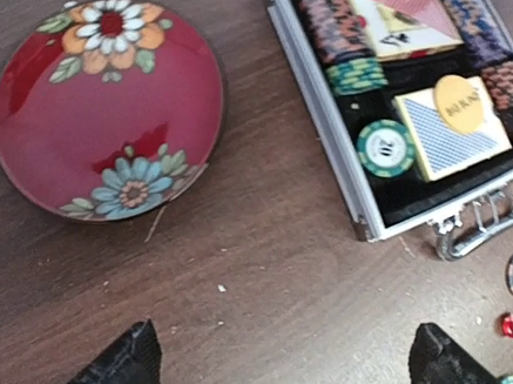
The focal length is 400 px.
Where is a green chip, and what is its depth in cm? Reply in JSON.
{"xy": [384, 141], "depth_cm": 26.5}
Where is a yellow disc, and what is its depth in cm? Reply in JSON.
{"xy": [457, 100], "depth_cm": 27.7}
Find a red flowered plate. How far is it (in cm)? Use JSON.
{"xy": [110, 95], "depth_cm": 24.5}
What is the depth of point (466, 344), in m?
0.248
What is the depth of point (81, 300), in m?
0.206
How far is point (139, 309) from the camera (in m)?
0.213
